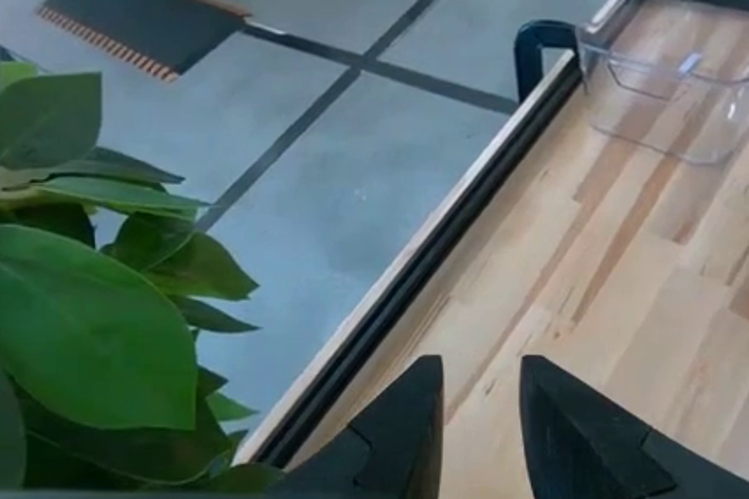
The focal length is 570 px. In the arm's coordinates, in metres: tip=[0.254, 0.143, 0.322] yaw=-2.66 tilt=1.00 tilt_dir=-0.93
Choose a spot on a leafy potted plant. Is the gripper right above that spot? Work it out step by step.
Leafy potted plant: pixel (29, 315)
Spot straight below the gripper: below the picture
Gap right in the picture ≈ -0.072 m
Gap up in the picture ≈ 0.003 m
Picture right, in the arm's axes = (cos(yaw), sin(yaw)) = (cos(-2.66), sin(-2.66)) = (-0.886, -0.463)
Picture up, in the arm's axes = (-sin(yaw), cos(yaw)) = (0.463, -0.886)
Move = gap right · picture right + gap up · picture up = -0.072 · (-0.886, -0.463) + 0.003 · (0.463, -0.886) = (0.065, 0.031) m
Target = tip + move = (0.254, 0.143) + (0.065, 0.031) = (0.319, 0.174) m
Length of the move = √(0.065² + 0.031²) = 0.072 m
Lined up (within 0.02 m)? 0.072 ≥ 0.02, so no
